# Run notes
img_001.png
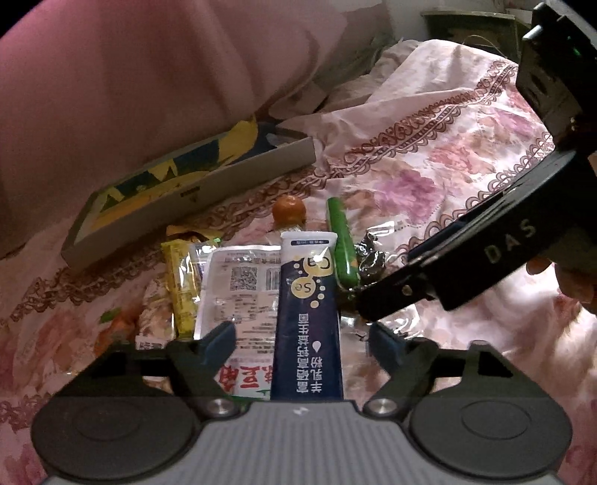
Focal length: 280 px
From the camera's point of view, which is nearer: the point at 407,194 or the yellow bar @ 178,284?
the yellow bar @ 178,284

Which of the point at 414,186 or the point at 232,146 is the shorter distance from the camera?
the point at 414,186

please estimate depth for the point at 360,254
0.198 meters

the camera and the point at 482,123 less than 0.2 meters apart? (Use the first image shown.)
no

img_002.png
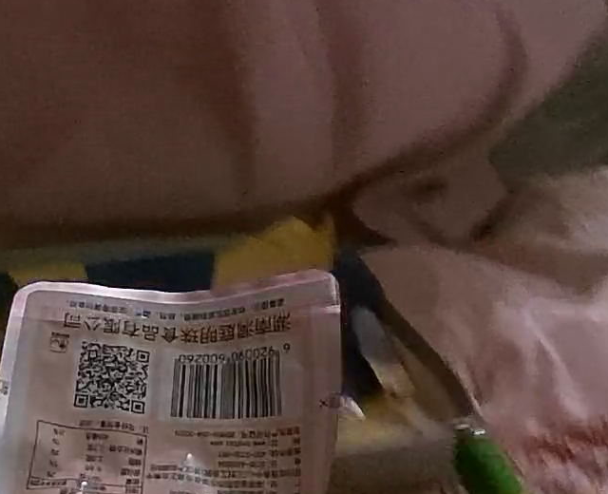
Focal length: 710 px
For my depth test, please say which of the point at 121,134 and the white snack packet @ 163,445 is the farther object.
the point at 121,134

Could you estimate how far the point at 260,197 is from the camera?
0.550 meters

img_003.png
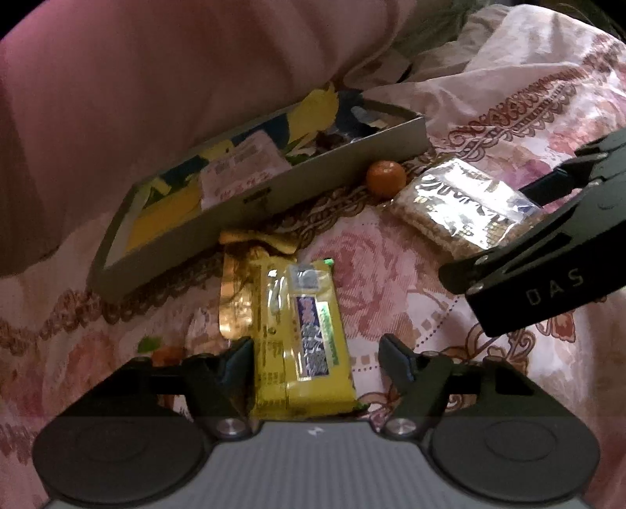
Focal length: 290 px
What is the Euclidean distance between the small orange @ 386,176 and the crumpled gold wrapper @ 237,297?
0.142 meters

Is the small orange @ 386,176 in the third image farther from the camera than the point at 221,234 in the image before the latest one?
no

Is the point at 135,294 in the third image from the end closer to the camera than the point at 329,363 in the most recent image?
no

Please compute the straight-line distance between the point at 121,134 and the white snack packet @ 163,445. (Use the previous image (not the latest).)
0.421 meters

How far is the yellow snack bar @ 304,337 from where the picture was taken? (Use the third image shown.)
0.146 meters

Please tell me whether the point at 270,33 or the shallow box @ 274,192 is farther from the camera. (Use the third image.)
the point at 270,33

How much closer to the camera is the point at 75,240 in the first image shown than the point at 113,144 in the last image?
0.149 meters

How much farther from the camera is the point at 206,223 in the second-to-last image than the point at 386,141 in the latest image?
0.330 meters

